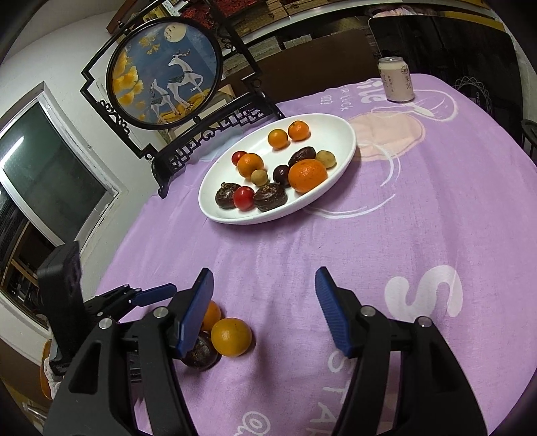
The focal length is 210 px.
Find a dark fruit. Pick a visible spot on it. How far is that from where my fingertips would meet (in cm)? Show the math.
Where the fingertips would meet: pixel (267, 275), depth: about 12.9 cm
Dark fruit: pixel (308, 152), depth: about 25.2 cm
Ahead = object depth - fingertip depth = 25.2 - 12.9 = 12.3 cm
Right of the fingertips: about 5.4 cm
Down from the fingertips: about -12.2 cm
Total distance = sqrt(ahead^2 + right^2 + down^2) = sqrt(12.3^2 + 5.4^2 + (-12.2)^2) = 18.1 cm
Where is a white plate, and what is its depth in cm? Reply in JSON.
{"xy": [332, 133], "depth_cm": 29.8}
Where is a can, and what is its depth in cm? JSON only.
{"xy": [394, 71], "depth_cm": 25.5}
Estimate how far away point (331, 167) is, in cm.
25.9
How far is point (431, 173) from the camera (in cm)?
17.8
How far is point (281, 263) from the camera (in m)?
0.211
